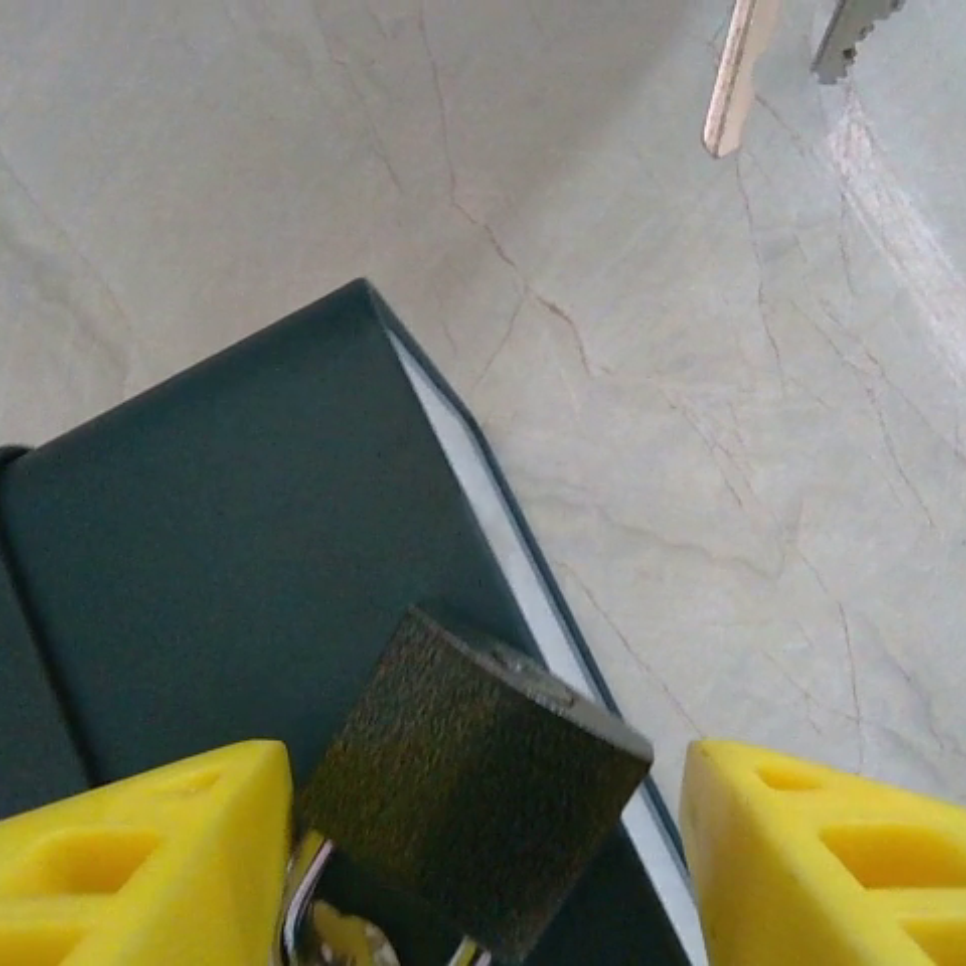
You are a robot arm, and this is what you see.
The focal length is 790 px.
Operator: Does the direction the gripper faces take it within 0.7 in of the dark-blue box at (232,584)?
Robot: No
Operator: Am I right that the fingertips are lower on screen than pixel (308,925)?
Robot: No
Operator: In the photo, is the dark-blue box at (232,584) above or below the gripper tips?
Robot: Above
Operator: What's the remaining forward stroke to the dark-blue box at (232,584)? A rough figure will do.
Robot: 0.02 m
